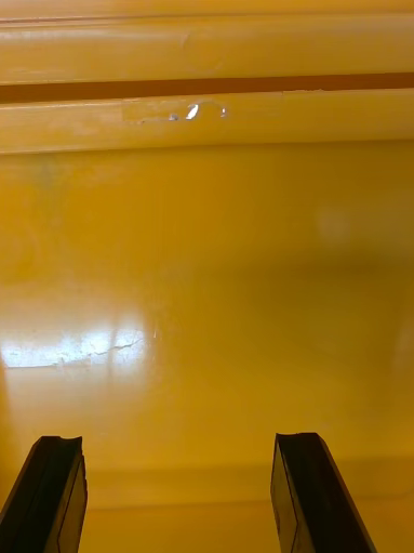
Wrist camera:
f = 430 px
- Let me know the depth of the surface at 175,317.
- 236 millimetres from the camera.
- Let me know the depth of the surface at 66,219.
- 205 millimetres from the camera.
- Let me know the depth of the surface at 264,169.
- 199 millimetres from the camera.
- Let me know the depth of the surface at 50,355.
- 244 millimetres from the camera.
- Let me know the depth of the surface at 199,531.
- 304 millimetres from the camera.
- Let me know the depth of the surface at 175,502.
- 314 millimetres from the camera.
